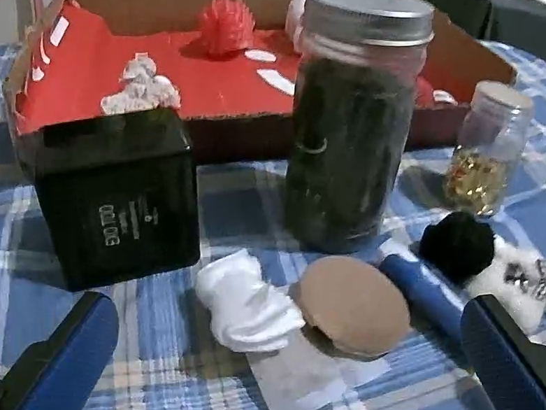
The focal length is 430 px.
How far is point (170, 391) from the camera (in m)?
0.152
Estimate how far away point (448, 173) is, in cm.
27.9
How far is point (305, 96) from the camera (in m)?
0.190
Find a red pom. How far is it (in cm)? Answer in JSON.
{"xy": [226, 28], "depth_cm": 37.9}
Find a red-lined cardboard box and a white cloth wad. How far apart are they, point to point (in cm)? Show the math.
Red-lined cardboard box: at (472, 47), depth ≈ 34.1 cm
White cloth wad: at (245, 305), depth ≈ 15.4 cm
Difference in the image plane ≈ 23.9 cm
Depth difference = 34.1 - 15.4 = 18.7 cm
Straight-line distance = √(difference in the image plane² + depth difference²) = √(23.9² + 18.7²) = 30.3 cm
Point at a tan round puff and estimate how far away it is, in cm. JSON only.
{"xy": [354, 305], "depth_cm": 17.9}
